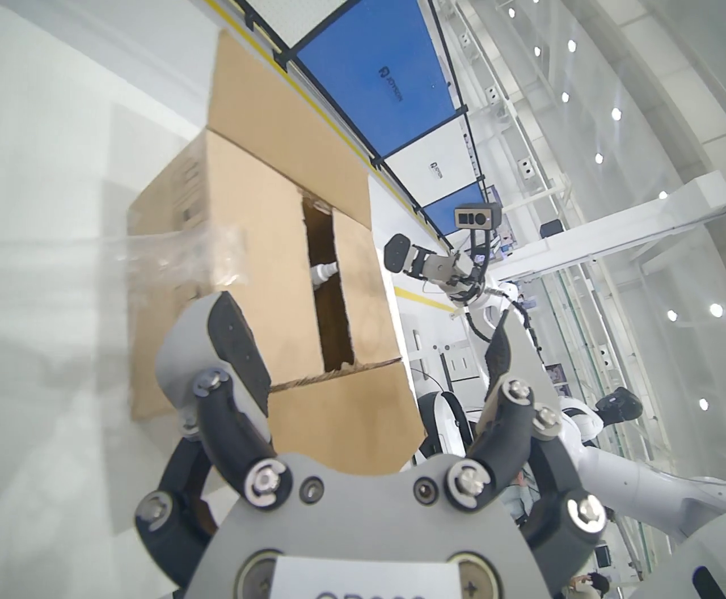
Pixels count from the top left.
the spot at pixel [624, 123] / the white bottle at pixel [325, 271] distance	608 cm
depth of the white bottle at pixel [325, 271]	38 cm
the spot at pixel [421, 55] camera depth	206 cm
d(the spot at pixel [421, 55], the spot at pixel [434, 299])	253 cm
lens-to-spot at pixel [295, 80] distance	206 cm
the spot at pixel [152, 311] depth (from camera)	25 cm
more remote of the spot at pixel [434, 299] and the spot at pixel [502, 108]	the spot at pixel [502, 108]
